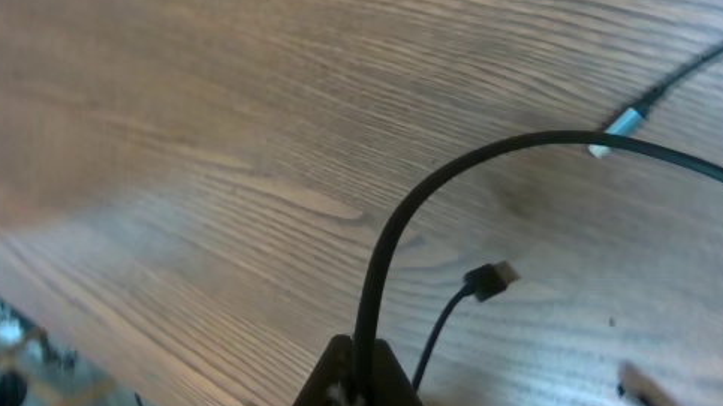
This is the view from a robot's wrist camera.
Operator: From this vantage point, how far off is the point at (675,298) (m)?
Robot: The point at (675,298) sits about 0.250 meters away.
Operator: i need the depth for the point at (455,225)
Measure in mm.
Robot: 295 millimeters or so.
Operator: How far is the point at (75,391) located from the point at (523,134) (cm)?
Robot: Straight line: 176.0 centimeters.
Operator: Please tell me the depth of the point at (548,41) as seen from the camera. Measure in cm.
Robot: It's about 25.2 centimeters away.
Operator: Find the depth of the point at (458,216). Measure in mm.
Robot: Approximately 293 millimeters.
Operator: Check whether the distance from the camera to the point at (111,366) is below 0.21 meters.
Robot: No.
